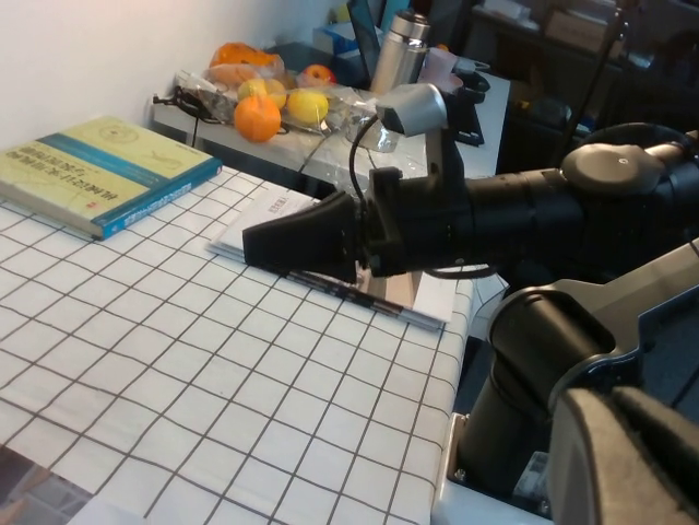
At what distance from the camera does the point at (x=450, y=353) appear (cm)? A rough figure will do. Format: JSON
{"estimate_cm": 73}
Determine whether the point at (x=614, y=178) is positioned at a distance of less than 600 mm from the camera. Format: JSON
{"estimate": true}
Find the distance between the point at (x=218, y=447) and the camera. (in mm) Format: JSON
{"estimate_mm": 537}
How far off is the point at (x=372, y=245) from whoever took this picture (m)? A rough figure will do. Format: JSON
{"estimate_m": 0.38}
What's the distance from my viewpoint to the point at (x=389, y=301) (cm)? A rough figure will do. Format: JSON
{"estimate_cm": 77}
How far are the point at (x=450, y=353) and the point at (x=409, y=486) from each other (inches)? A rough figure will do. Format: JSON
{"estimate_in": 8}
